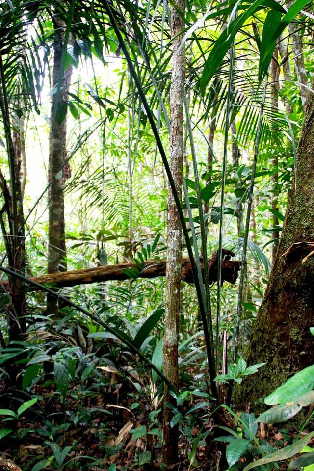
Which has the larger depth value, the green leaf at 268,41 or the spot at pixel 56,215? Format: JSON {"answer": "spot at pixel 56,215"}
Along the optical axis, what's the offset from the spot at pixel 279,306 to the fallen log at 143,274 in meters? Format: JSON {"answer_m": 1.16}
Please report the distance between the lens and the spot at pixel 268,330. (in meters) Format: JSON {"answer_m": 3.73}
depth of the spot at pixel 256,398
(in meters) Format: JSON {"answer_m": 3.69}
